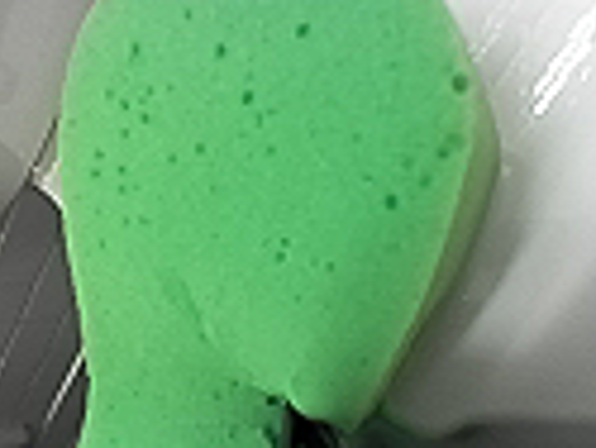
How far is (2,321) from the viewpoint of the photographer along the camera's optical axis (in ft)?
1.859

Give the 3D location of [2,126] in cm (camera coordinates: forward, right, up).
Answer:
(25.0, -19.2, 6.4)

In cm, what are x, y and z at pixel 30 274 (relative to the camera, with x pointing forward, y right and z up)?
(55.8, -38.6, -7.3)

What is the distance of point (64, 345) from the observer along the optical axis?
69.8 cm

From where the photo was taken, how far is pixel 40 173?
282 millimetres

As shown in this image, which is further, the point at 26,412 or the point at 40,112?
the point at 26,412

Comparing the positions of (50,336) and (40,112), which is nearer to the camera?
(40,112)

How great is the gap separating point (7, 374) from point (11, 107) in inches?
22.90

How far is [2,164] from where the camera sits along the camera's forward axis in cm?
26.4

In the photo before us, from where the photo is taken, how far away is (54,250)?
567 millimetres

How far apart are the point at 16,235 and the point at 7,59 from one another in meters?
0.357

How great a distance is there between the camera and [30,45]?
238mm

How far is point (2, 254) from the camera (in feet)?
1.663

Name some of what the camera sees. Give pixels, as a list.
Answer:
- sponge (274,202)

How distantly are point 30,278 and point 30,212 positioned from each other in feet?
0.391

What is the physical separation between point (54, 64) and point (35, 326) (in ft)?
1.738

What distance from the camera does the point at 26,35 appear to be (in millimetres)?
234
